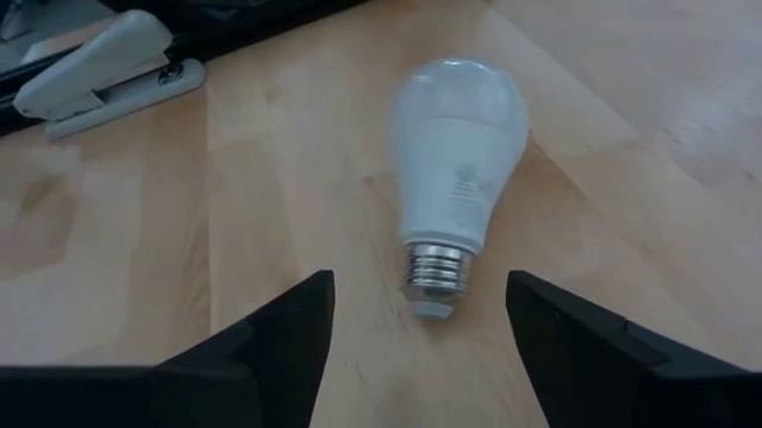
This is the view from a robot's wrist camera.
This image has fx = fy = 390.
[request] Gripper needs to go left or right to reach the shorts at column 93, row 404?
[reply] No shorts in this image.
